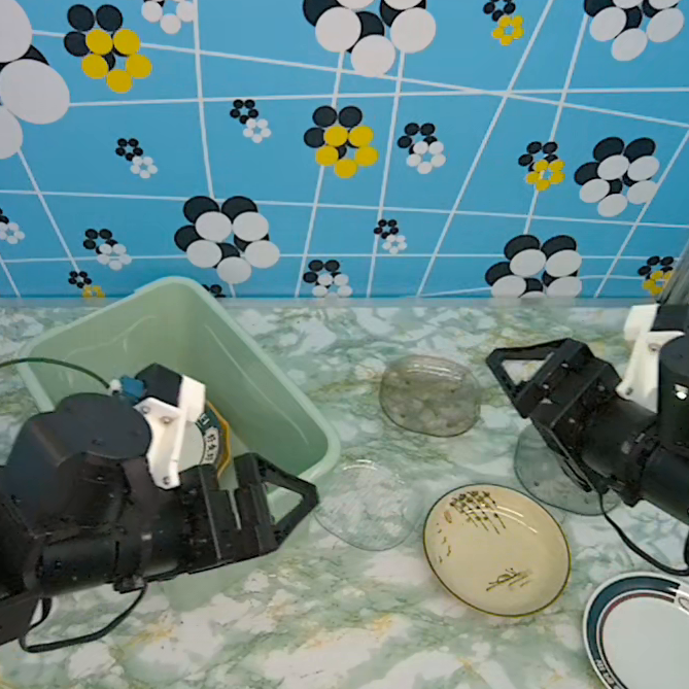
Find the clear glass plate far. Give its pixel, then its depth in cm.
(434, 394), 111.4 cm
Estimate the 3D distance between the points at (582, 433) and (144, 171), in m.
0.75
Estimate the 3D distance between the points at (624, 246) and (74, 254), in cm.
86.4
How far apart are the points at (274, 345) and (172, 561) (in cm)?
70.9
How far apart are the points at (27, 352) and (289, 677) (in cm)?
49.0
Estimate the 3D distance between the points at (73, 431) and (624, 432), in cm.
36.6
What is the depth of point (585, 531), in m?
0.97
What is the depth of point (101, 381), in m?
0.53
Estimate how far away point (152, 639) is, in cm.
88.9
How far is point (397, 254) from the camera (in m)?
1.21
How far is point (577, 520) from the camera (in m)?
0.98
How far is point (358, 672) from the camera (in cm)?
86.4
